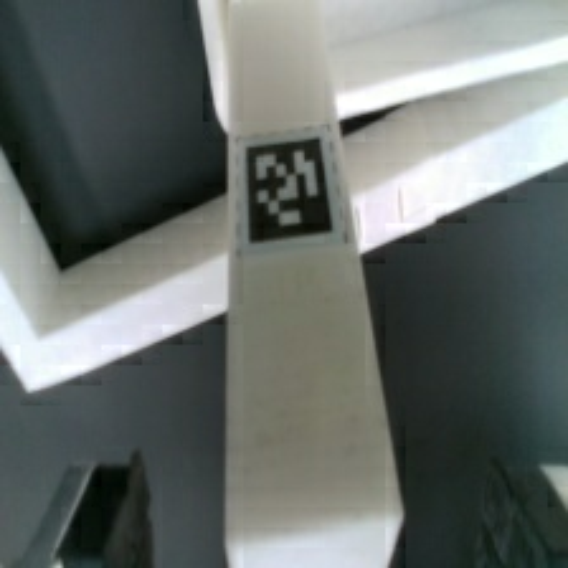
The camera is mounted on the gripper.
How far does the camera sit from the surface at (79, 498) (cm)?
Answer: 7.6 cm
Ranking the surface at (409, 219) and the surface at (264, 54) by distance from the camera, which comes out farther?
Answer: the surface at (409, 219)
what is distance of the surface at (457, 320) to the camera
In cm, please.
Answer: 26.0 cm
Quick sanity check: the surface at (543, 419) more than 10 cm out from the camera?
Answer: yep
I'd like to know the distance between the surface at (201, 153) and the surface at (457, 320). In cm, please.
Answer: 17.1 cm
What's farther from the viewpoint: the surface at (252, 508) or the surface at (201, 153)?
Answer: the surface at (201, 153)
